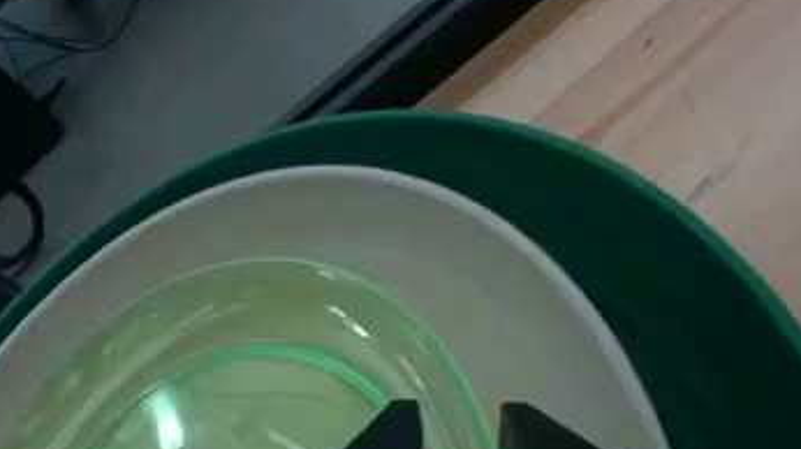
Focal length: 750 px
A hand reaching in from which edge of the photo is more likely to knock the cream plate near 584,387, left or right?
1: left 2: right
2
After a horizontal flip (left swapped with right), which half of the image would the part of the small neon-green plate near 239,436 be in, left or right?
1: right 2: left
1
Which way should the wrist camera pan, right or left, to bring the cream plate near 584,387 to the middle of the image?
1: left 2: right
2
